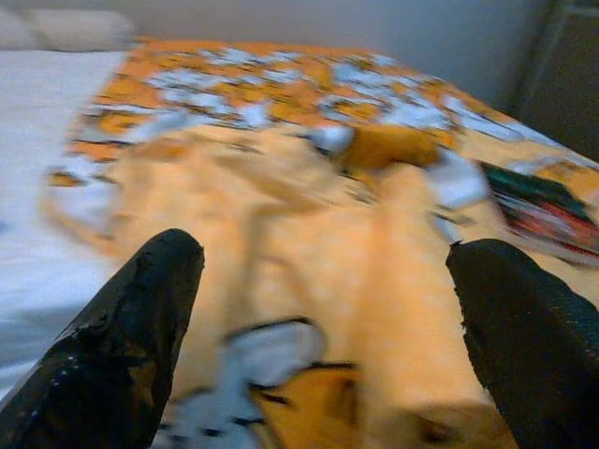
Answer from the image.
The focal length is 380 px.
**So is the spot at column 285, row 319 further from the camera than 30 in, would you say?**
No.

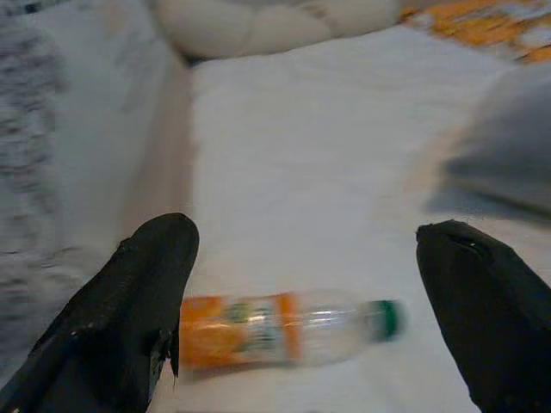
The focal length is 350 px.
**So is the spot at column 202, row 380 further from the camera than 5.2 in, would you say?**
Yes.

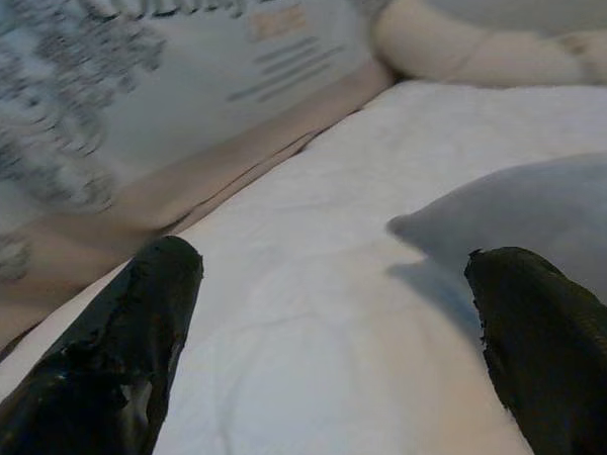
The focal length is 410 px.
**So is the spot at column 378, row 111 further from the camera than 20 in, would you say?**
Yes.

